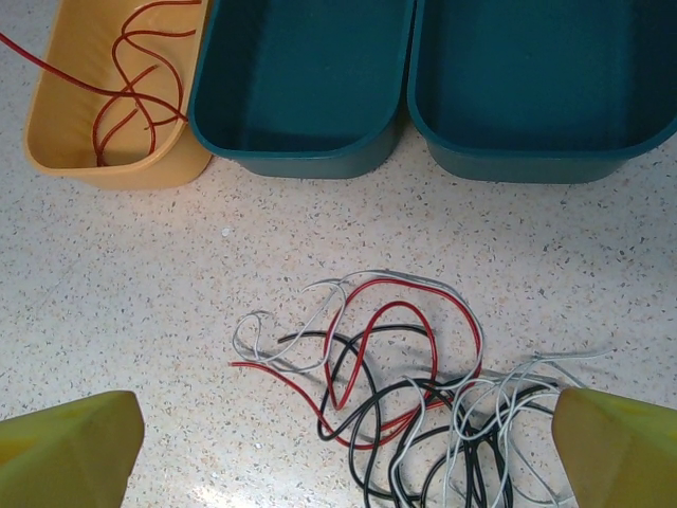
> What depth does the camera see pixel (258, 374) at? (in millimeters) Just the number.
320
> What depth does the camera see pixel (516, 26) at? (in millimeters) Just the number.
335
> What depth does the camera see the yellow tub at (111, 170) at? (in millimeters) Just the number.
322
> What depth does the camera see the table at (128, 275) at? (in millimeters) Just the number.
373
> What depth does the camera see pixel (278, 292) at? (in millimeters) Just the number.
333
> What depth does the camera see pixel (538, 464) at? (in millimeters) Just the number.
260
